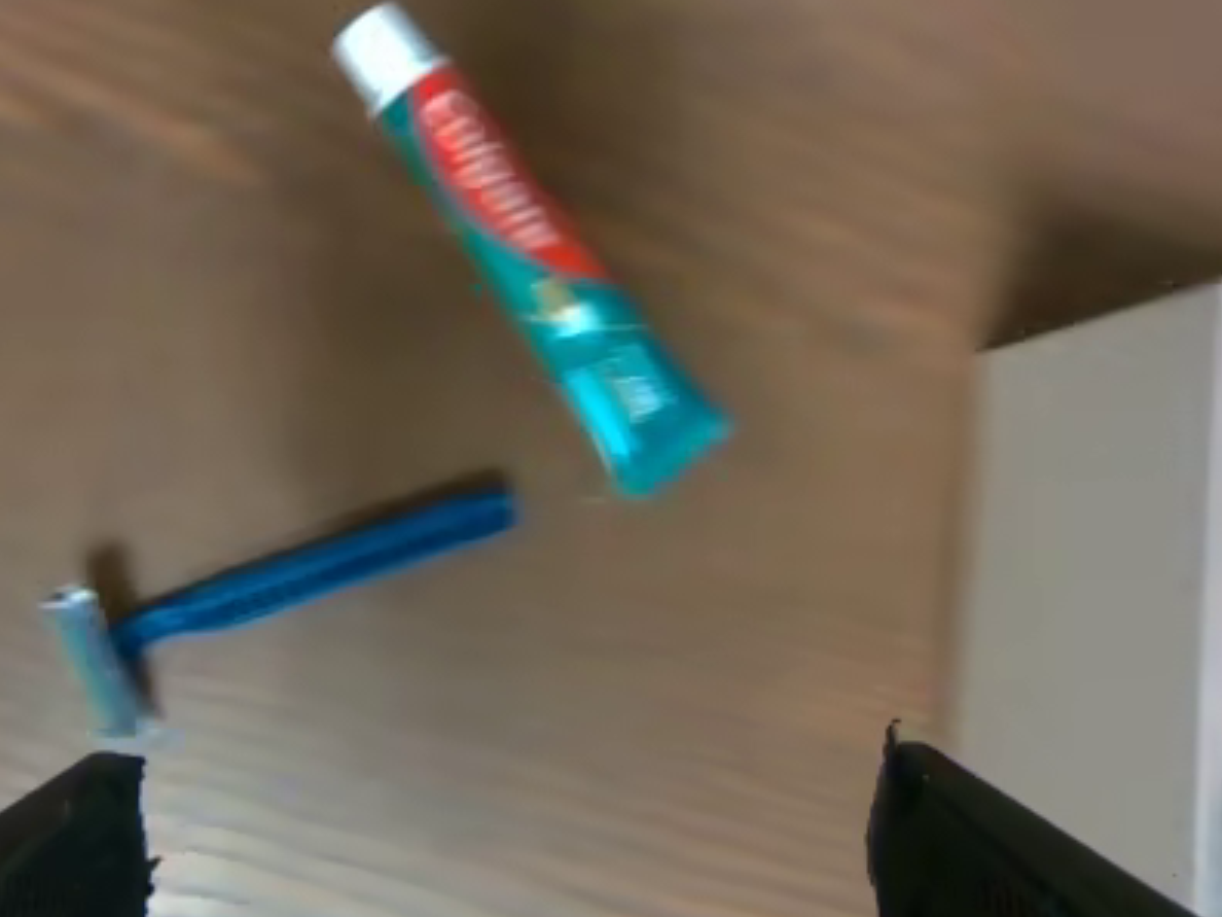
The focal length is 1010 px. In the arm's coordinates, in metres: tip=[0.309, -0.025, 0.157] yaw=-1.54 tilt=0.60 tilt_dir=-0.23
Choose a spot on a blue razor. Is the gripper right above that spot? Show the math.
Blue razor: pixel (279, 585)
Spot straight below the gripper: (368, 655)
Gap right in the image ≈ -0.022 m
Gap up in the image ≈ 0.018 m
Image right, in the arm's axes = (cos(yaw), sin(yaw)) = (cos(-1.54), sin(-1.54)) = (0.031, -1.000)
Image up, in the arm's axes = (-sin(yaw), cos(yaw)) = (1.000, 0.031)
Move = gap right × image right + gap up × image up = -0.022 × (0.031, -1.000) + 0.018 × (1.000, 0.031) = (0.017, 0.023) m
New position = tip + move = (0.309, -0.025) + (0.017, 0.023) = (0.326, -0.002) m
Distance to move = √(0.017² + 0.023²) = 0.029 m
Lined up (within 0.02 m)? 0.029 ≥ 0.02, so no
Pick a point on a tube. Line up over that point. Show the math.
Tube: pixel (529, 242)
Spot straight below the gripper: (368, 655)
Gap right in the image ≈ 0.037 m
Gap up in the image ≈ 0.107 m
Image right, in the arm's axes = (cos(yaw), sin(yaw)) = (cos(-1.54), sin(-1.54)) = (0.031, -1.000)
Image up, in the arm's axes = (-sin(yaw), cos(yaw)) = (1.000, 0.031)
Move = gap right × image right + gap up × image up = 0.037 × (0.031, -1.000) + 0.107 × (1.000, 0.031) = (0.108, -0.034) m
New position = tip + move = (0.309, -0.025) + (0.108, -0.034) = (0.417, -0.059) m
Distance to move = √(0.108² + (-0.034)²) = 0.113 m
Lined up before moving (within 0.02 m)? 0.113 ≥ 0.02, so no
